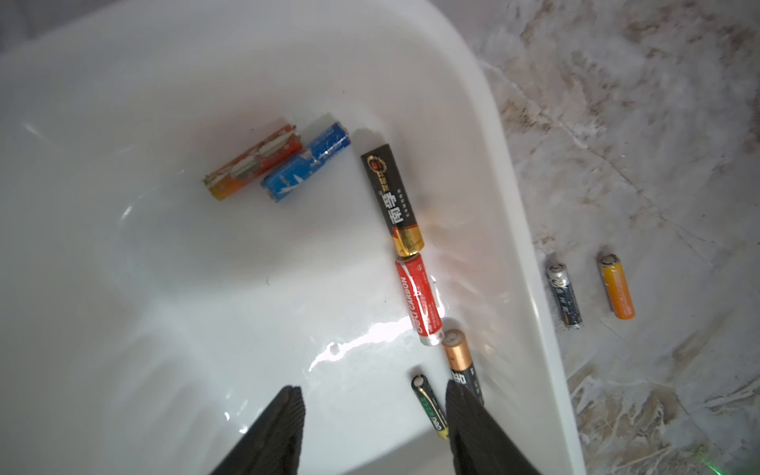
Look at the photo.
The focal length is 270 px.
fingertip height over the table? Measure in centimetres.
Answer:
6 cm
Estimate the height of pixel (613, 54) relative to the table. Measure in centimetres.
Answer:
0 cm
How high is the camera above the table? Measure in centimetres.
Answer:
14 cm
